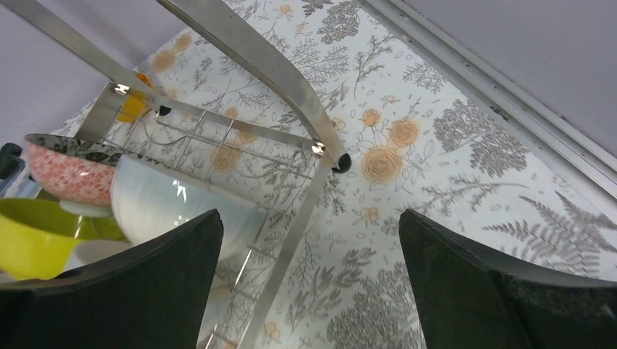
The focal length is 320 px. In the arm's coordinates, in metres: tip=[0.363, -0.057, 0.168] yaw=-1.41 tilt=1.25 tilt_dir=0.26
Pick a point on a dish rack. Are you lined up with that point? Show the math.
Dish rack: at (279, 160)
Spot straight below the gripper: (360, 255)
Error right in the image ≈ -0.083 m
Error up in the image ≈ 0.107 m
Image right, in the arm's axes = (cos(yaw), sin(yaw)) = (cos(-1.41), sin(-1.41)) = (0.160, -0.987)
Image up, in the arm's axes = (-sin(yaw), cos(yaw)) = (0.987, 0.160)
Move = error right · image right + error up · image up = -0.083 · (0.160, -0.987) + 0.107 · (0.987, 0.160) = (0.092, 0.099) m
New position = tip + move = (0.363, -0.057) + (0.092, 0.099) = (0.455, 0.042) m
Length of the move = √(0.092² + 0.099²) = 0.135 m
Lined up (within 0.02 m)? 0.135 ≥ 0.02, so no
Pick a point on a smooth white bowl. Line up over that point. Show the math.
Smooth white bowl: at (159, 198)
Spot straight below the gripper: (360, 255)
Error right in the image ≈ -0.103 m
Error up in the image ≈ 0.022 m
Image right, in the arm's axes = (cos(yaw), sin(yaw)) = (cos(-1.41), sin(-1.41)) = (0.160, -0.987)
Image up, in the arm's axes = (-sin(yaw), cos(yaw)) = (0.987, 0.160)
Move = error right · image right + error up · image up = -0.103 · (0.160, -0.987) + 0.022 · (0.987, 0.160) = (0.005, 0.105) m
New position = tip + move = (0.363, -0.057) + (0.005, 0.105) = (0.368, 0.048) m
Length of the move = √(0.005² + 0.105²) = 0.105 m
Already lined up (within 0.02 m)? 0.105 ≥ 0.02, so no
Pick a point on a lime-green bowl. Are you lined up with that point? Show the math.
Lime-green bowl: at (37, 241)
Spot straight below the gripper: (360, 255)
Error right in the image ≈ -0.218 m
Error up in the image ≈ 0.002 m
Image right, in the arm's axes = (cos(yaw), sin(yaw)) = (cos(-1.41), sin(-1.41)) = (0.160, -0.987)
Image up, in the arm's axes = (-sin(yaw), cos(yaw)) = (0.987, 0.160)
Move = error right · image right + error up · image up = -0.218 · (0.160, -0.987) + 0.002 · (0.987, 0.160) = (-0.033, 0.215) m
New position = tip + move = (0.363, -0.057) + (-0.033, 0.215) = (0.330, 0.158) m
Length of the move = √((-0.033)² + 0.215²) = 0.218 m
Lined up (within 0.02 m)? 0.218 ≥ 0.02, so no
